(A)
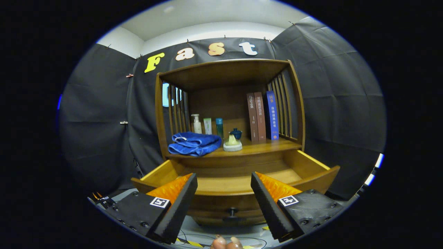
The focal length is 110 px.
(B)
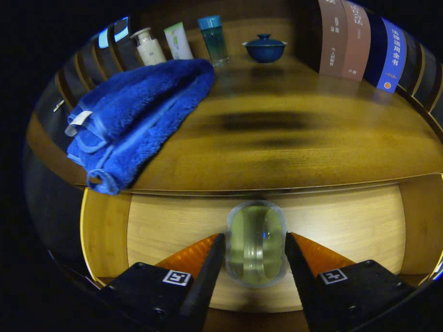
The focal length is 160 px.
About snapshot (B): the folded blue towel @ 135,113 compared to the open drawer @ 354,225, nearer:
folded blue towel
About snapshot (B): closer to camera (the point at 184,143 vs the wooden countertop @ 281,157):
wooden countertop @ 281,157
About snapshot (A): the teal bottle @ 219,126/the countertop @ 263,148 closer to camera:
countertop
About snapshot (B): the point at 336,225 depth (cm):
14.9
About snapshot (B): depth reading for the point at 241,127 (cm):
12.4
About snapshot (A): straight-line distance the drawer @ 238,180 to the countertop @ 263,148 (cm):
16.3
